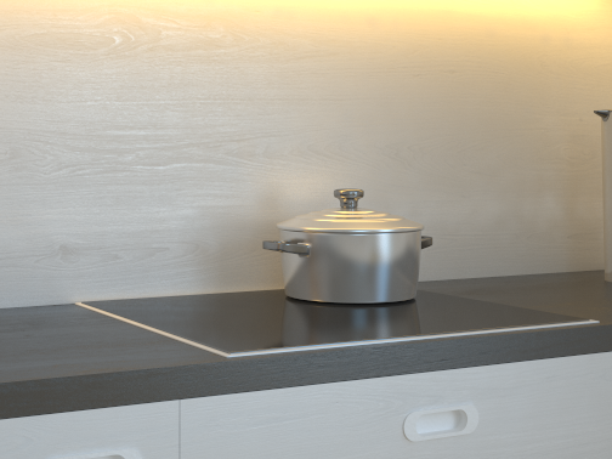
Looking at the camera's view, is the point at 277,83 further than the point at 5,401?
Yes

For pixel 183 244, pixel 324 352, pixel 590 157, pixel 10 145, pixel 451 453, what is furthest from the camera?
pixel 590 157

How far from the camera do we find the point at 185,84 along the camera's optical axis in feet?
6.45

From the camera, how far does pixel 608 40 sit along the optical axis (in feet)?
8.33

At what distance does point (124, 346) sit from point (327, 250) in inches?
19.8

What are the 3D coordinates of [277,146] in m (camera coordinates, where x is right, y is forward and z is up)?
(-0.05, 2.08, 0.16)

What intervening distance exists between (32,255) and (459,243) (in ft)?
3.06

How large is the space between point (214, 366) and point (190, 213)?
663 millimetres

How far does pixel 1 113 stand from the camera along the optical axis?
1.78m

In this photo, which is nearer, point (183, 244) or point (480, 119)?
point (183, 244)

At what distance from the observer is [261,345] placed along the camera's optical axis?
146 centimetres

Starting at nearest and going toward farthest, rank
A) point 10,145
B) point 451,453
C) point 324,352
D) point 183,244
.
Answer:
1. point 324,352
2. point 451,453
3. point 10,145
4. point 183,244

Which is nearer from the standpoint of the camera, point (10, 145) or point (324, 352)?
point (324, 352)

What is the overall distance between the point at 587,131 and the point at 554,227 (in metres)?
0.24

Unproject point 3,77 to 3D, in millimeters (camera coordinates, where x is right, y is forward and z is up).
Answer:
(-515, 1779, 256)

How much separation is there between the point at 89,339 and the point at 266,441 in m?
0.29

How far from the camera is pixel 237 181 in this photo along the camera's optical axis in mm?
2035

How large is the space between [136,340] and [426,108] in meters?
0.99

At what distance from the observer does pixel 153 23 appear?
1923 mm

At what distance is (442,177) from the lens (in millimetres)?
2296

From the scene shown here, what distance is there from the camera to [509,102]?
238 centimetres

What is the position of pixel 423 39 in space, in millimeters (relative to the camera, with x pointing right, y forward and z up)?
(246, 2253, 397)

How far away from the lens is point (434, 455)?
1.55m
